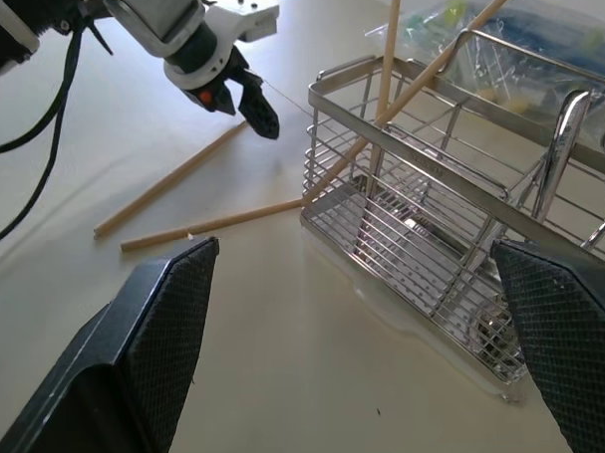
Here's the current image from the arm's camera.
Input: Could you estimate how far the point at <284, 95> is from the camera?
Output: ~20.5 in
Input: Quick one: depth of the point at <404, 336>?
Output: ~11.6 in
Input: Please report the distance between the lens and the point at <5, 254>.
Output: ~12.5 in
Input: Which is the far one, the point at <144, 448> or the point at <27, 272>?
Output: the point at <27, 272>
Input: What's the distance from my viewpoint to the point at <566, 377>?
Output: ~2.9 in
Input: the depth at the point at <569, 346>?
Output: ~2.8 in
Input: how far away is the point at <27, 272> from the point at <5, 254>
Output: ~1.2 in
